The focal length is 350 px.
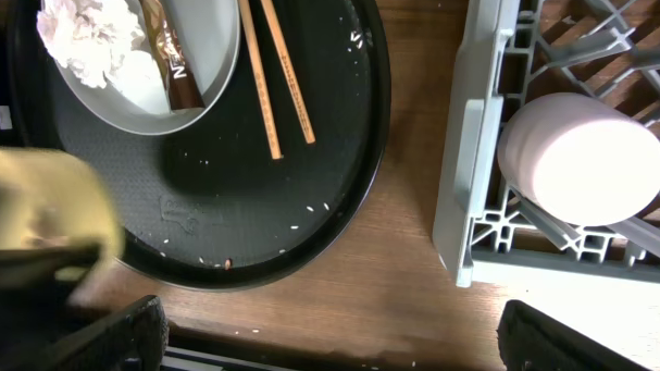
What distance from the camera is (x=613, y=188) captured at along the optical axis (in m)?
0.17

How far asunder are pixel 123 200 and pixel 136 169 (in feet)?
0.13

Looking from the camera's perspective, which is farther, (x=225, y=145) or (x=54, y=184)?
(x=225, y=145)

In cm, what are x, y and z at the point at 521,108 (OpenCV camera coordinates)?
(13.4, -5.4, 24.6)

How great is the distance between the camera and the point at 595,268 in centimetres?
26.4

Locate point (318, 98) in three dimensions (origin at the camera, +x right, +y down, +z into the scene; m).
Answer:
(-0.010, -0.074, 0.300)

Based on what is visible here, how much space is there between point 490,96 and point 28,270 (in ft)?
0.88

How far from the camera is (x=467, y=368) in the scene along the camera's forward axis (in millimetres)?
332

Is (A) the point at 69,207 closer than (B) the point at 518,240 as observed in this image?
Yes

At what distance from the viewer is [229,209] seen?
34.2cm

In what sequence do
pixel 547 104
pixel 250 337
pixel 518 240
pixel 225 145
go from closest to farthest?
1. pixel 547 104
2. pixel 518 240
3. pixel 225 145
4. pixel 250 337

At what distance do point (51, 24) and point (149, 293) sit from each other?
0.905ft

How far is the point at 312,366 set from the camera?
0.36m

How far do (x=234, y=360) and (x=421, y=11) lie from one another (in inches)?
14.69

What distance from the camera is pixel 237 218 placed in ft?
1.12

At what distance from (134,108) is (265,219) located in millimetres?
161

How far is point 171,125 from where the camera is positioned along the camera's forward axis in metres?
0.31

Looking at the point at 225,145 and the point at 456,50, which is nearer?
the point at 456,50

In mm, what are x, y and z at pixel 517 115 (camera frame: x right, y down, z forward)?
(128, -48, 240)

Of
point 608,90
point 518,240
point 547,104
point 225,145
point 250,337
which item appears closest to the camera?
point 547,104

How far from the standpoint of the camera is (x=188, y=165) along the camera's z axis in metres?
0.34

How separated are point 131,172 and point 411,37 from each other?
0.30 m

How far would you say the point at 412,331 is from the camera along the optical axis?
335 millimetres
